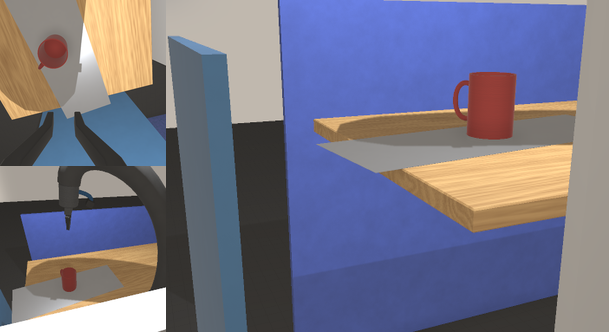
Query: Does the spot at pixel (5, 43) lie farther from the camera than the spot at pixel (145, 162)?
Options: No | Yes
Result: No
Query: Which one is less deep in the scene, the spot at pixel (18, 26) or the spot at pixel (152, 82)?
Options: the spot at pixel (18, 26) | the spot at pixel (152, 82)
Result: the spot at pixel (18, 26)
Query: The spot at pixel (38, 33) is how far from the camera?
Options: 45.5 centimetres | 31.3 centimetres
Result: 45.5 centimetres
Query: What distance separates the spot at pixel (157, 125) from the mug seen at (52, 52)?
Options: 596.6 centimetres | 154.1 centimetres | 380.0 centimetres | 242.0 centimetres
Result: 154.1 centimetres
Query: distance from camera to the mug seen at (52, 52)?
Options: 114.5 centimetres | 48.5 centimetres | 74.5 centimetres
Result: 48.5 centimetres
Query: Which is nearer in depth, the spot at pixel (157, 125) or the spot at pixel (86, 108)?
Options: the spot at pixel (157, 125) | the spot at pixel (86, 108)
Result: the spot at pixel (86, 108)
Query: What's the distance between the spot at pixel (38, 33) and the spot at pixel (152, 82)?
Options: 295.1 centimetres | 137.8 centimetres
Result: 137.8 centimetres
